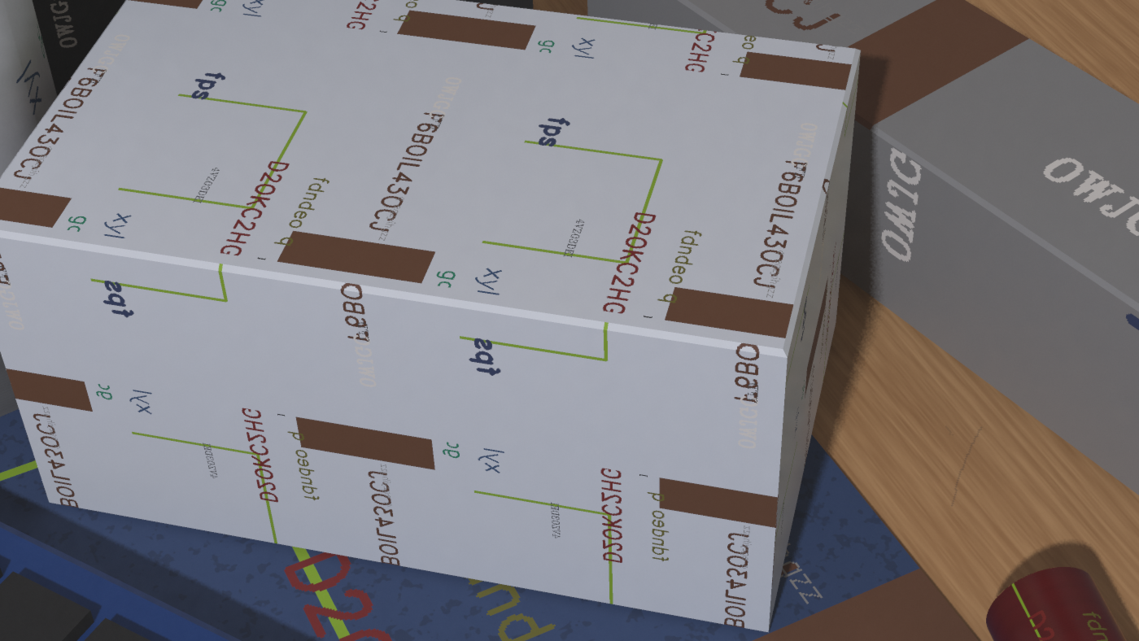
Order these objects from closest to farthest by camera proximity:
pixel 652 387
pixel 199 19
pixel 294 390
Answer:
pixel 652 387 → pixel 294 390 → pixel 199 19

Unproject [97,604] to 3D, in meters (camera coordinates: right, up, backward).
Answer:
(-0.075, -0.045, -0.310)

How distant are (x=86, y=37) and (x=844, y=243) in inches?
5.93

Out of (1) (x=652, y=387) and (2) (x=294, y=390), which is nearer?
(1) (x=652, y=387)

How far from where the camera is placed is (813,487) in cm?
34.2

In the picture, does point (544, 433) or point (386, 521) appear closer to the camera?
point (544, 433)

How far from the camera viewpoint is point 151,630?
0.31 meters

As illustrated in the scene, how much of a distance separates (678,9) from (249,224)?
0.401 ft

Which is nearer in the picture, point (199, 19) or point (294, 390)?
point (294, 390)

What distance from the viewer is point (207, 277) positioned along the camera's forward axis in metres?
0.29

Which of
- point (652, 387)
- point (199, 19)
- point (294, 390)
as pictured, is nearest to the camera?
point (652, 387)

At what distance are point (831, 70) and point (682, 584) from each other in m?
0.09

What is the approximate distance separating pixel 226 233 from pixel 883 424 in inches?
5.01

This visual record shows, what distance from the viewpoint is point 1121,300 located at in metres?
0.32

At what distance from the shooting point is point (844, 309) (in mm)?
376

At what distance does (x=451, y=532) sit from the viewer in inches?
12.63

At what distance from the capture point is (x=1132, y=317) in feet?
1.05

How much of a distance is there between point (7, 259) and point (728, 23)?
0.15 metres

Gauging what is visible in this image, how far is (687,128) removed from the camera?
12.25 inches

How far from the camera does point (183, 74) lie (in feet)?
1.07

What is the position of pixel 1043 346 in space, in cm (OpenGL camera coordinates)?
(8.3, -0.5, -34.2)

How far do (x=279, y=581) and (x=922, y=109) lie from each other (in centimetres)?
14.2

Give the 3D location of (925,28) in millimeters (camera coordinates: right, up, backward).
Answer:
(68, 56, -374)
